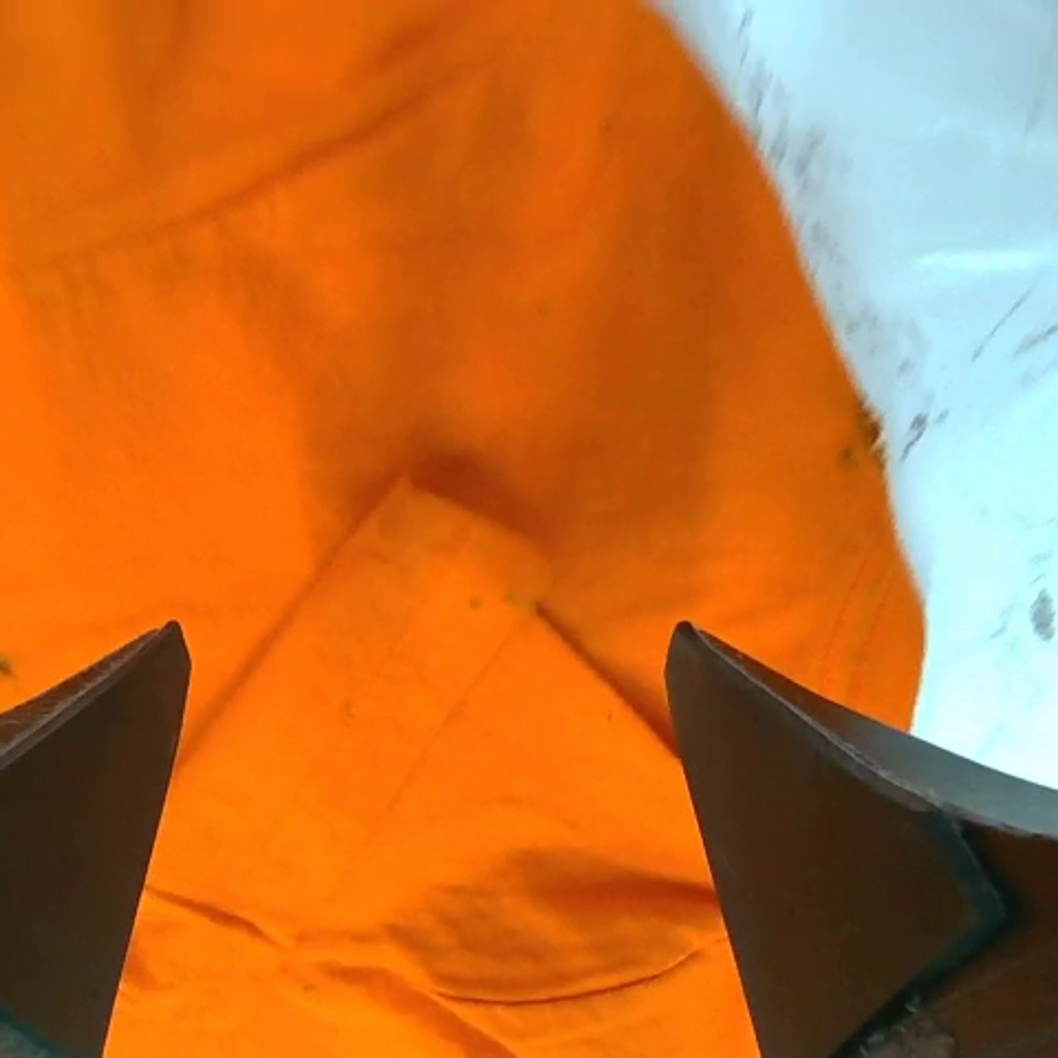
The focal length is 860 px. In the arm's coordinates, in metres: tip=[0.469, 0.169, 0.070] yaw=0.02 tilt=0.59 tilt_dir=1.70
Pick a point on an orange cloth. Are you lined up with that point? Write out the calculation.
Orange cloth: at (366, 340)
Where the gripper would land: (441, 562)
Offset right in the image ≈ -0.015 m
Offset up in the image ≈ 0.049 m
Image right, in the arm's axes = (cos(yaw), sin(yaw)) = (cos(0.02), sin(0.02)) = (1.000, 0.020)
Image up, in the arm's axes = (-sin(yaw), cos(yaw)) = (-0.020, 1.000)
Move = offset right × image right + offset up × image up = -0.015 × (1.000, 0.020) + 0.049 × (-0.020, 1.000) = (-0.016, 0.049) m
New position = tip + move = (0.469, 0.169) + (-0.016, 0.049) = (0.453, 0.218) m
Length of the move = √((-0.016)² + 0.049²) = 0.052 m
Lined up (within 0.02 m)? 0.052 ≥ 0.02, so no
